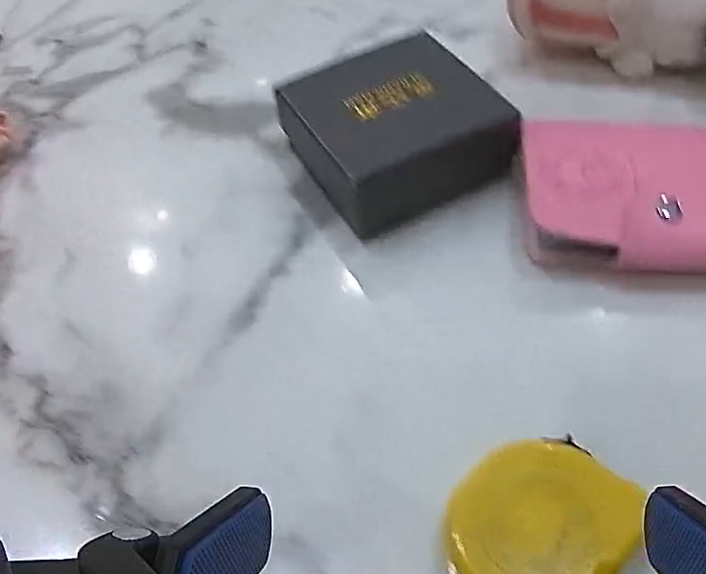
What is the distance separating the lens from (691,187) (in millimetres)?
241

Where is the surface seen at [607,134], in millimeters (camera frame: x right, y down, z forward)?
(99, -61, 264)

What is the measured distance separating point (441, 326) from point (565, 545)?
91mm

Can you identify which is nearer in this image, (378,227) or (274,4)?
(378,227)

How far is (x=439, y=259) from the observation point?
25.9 cm

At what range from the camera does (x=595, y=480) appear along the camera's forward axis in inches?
7.08

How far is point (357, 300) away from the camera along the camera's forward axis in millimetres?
251

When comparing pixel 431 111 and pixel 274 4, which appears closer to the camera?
pixel 431 111

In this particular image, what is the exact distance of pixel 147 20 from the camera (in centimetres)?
40.4

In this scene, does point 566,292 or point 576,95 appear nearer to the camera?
point 566,292

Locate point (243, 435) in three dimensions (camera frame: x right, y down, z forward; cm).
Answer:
(-3.6, 4.7, 22.3)

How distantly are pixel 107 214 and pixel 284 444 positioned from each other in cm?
14.1

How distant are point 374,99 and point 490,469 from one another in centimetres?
15.0

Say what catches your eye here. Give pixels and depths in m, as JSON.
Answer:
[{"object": "marble table", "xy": [169, 282], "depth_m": 0.268}]

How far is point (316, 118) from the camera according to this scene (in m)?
0.267

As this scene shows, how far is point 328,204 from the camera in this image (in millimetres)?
284

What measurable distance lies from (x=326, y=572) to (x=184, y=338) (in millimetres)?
101

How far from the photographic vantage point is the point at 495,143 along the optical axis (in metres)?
0.262
